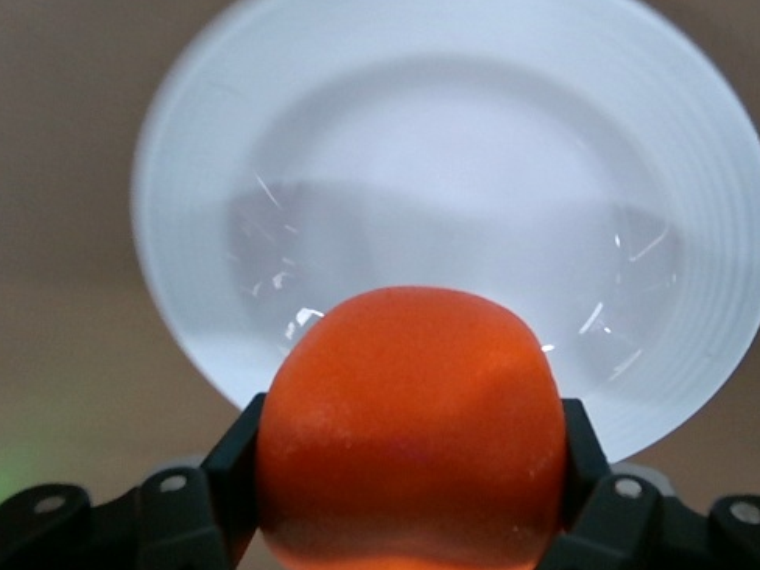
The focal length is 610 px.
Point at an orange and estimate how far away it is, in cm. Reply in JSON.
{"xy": [411, 460], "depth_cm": 11.7}
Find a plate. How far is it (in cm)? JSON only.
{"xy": [446, 114], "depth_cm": 20.1}
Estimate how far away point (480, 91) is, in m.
0.19
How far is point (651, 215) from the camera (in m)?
0.21
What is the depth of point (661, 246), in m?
0.21
